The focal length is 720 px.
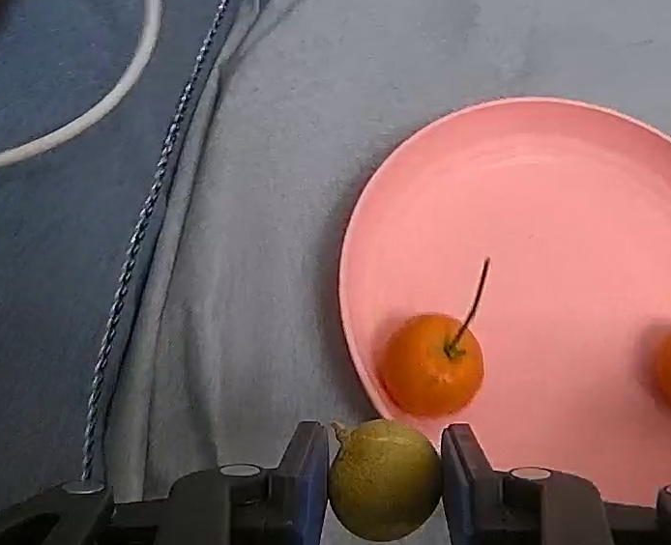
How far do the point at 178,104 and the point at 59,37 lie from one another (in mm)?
98

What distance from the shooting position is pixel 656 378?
0.926 feet

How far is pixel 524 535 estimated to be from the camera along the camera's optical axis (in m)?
0.095

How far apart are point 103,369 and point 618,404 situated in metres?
0.204

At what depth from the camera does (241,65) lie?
0.335 metres

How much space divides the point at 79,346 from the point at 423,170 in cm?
16.6

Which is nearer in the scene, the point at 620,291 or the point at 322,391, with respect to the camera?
the point at 322,391

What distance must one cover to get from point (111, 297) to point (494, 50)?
0.786 ft

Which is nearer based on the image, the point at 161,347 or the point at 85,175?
the point at 85,175

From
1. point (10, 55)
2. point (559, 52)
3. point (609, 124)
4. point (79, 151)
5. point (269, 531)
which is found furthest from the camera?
point (559, 52)

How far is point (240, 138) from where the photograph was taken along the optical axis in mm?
314

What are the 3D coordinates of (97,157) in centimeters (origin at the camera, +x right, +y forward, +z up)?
(-8.0, 23.0, 3.8)

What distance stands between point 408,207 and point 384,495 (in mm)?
198

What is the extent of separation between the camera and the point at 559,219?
1.039 ft

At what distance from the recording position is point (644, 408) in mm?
278

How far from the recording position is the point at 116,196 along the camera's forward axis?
0.251 m

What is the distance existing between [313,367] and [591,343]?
0.386 feet

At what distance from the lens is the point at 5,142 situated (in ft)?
0.598

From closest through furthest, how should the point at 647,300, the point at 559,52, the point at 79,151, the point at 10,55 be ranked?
the point at 10,55 → the point at 79,151 → the point at 647,300 → the point at 559,52

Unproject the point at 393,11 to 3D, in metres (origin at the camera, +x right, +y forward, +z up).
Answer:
(0.030, 0.369, 0.141)

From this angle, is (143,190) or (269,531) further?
(143,190)

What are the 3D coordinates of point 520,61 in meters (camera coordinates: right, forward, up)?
(0.099, 0.369, 0.115)

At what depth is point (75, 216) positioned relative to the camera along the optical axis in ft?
0.724
